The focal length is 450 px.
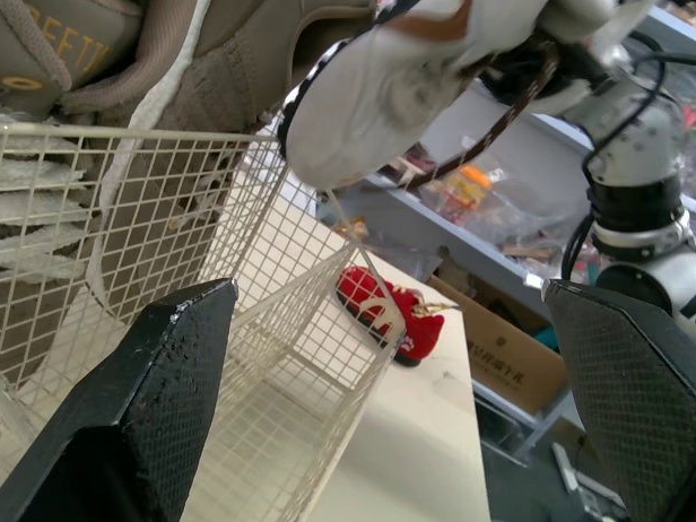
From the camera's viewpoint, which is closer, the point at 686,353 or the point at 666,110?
the point at 686,353

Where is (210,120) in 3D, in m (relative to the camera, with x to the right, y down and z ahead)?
(-0.073, -0.075, 0.237)

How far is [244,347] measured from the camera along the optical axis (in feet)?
1.086

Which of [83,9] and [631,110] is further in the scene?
[631,110]

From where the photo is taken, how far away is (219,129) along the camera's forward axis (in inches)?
9.58

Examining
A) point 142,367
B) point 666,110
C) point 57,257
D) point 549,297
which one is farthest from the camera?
point 666,110

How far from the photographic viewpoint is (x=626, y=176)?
0.315 meters

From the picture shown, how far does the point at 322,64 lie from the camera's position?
0.226 m

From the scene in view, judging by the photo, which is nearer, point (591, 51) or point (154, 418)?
point (154, 418)

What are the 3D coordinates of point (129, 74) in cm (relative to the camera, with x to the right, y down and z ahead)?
(-7.7, -6.6, 15.5)

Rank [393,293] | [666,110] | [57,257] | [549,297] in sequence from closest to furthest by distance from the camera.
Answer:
[549,297] < [57,257] < [666,110] < [393,293]

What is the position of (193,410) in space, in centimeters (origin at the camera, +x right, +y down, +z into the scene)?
(-2.6, 2.6, 7.6)

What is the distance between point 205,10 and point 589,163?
280 millimetres

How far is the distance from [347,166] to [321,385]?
0.249 m

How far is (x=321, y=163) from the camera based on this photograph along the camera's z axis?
229mm

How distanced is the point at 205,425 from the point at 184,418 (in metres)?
0.011

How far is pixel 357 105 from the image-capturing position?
207mm

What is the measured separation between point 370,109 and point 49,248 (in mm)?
150

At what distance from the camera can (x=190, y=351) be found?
0.247ft

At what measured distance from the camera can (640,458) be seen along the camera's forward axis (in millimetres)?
68

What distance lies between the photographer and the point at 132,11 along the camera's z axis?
144mm

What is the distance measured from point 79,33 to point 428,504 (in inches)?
14.87

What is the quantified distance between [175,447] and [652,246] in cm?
37.5
